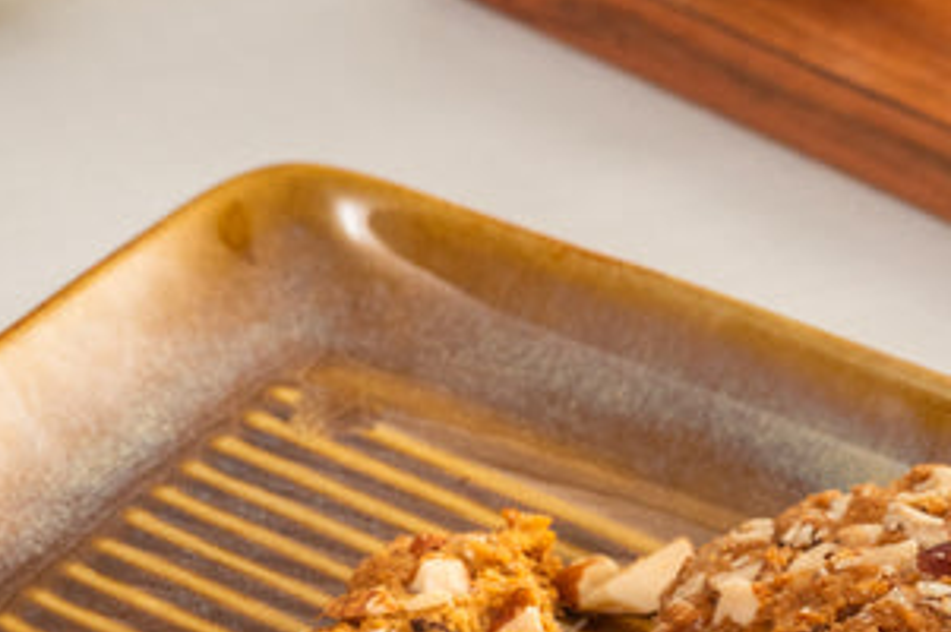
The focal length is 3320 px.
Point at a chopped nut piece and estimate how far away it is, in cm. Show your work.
Pixel: (630, 583)
Endpoints: (567, 601), (693, 548)
Size in pixels = √((693 - 567)² + (601 - 548)²) = 137 px
True size ≈ 1.8 cm
Depth = focal length × true size / size in pixels = 3320 × 1.8 / 137 = 43.6 cm
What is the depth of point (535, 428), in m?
0.467
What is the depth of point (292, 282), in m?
0.485
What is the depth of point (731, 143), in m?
0.559
